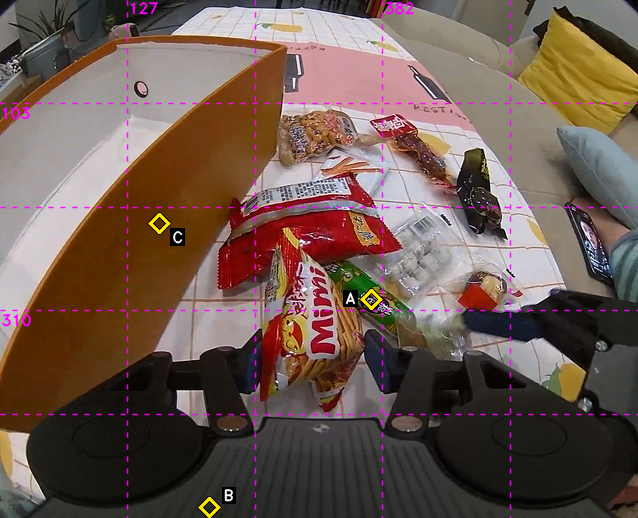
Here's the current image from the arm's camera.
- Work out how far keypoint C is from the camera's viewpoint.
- 133 mm.
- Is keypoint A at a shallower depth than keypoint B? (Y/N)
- N.
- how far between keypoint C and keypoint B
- 132 mm.
